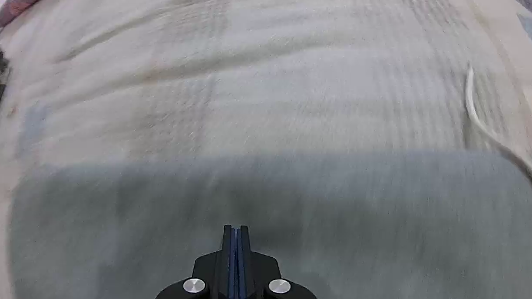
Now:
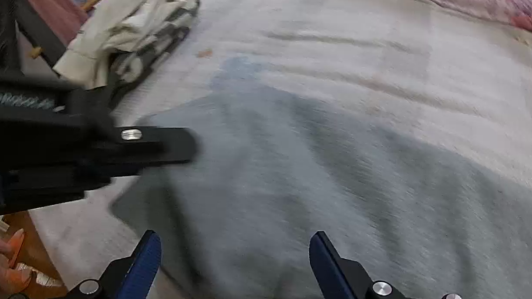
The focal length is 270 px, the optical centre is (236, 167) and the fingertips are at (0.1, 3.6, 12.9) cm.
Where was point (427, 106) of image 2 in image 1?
[226, 72]
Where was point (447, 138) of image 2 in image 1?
[260, 113]
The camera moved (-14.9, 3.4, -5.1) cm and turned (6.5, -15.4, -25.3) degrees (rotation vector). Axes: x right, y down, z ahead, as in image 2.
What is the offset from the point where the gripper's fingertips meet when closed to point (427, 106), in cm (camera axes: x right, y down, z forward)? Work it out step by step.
Same point in image 1: (226, 72)
Lens distortion: too large to triangulate
Estimated depth ≈ 24.2 cm
Right of the camera ≈ 21.6 cm
Down from the camera ≈ -6.8 cm
Offset = (right, down, depth) - fingertips = (21.6, -6.8, 24.2) - (0.1, 3.6, 12.9) = (21.5, -10.4, 11.3) cm
Between the fingers? no
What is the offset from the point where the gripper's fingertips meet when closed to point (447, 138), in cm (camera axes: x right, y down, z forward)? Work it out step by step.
Same point in image 1: (260, 113)
Lens distortion: too large to triangulate
Estimated depth ≈ 21.2 cm
Right of the camera ≈ 21.7 cm
Down from the camera ≈ -2.9 cm
Offset = (right, down, depth) - fingertips = (21.7, -2.9, 21.2) - (0.1, 3.6, 12.9) = (21.6, -6.5, 8.3) cm
Between the fingers? no
